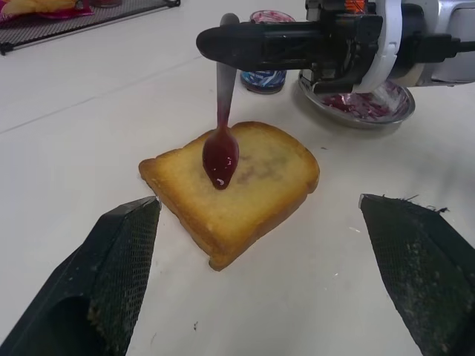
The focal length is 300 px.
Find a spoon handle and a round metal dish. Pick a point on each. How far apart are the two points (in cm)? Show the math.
Spoon handle: at (225, 72), depth ≈ 19.6 cm
Round metal dish: at (393, 96), depth ≈ 34.7 cm
Gap in the image plane ≈ 19.5 cm
Depth gap = 34.7 - 19.6 = 15.1 cm
Total distance = √(gap in the image plane² + depth gap²) = √(19.5² + 15.1²) = 24.7 cm
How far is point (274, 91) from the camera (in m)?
0.36
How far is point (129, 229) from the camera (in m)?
0.07
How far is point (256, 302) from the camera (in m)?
0.19
